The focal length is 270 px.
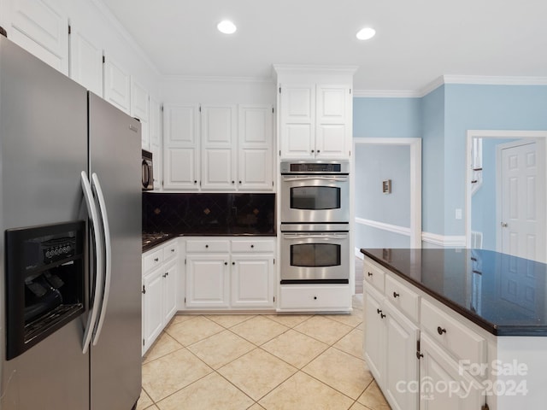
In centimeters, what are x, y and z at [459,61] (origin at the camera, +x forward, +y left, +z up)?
(289, -199, 154)

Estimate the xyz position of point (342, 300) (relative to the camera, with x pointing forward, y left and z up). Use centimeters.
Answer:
(303, -77, -107)

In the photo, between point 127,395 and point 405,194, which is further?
point 405,194

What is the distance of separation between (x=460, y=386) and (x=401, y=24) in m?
2.53

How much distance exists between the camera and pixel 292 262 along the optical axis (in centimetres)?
302

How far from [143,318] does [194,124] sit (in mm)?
2179

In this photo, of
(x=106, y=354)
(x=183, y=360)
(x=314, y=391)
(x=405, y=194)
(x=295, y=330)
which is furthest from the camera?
(x=405, y=194)

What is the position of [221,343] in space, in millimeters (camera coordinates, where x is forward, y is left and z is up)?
(2447, 470, -1262)

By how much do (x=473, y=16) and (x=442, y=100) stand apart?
1245mm

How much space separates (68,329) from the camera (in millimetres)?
993

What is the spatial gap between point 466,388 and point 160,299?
7.63ft

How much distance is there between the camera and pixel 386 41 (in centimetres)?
249

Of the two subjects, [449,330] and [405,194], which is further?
[405,194]

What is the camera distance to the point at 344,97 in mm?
3035

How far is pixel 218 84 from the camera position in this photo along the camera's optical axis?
3.26 meters

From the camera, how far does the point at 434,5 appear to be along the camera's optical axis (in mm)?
2016

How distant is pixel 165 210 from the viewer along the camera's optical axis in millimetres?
3473

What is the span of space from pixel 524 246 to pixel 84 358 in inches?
194

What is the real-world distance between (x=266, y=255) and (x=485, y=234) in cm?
393

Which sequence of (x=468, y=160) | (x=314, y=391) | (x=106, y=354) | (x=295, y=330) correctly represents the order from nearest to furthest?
(x=106, y=354), (x=314, y=391), (x=295, y=330), (x=468, y=160)

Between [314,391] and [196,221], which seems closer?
[314,391]

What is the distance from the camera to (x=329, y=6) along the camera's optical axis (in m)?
2.03

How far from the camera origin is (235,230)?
135 inches
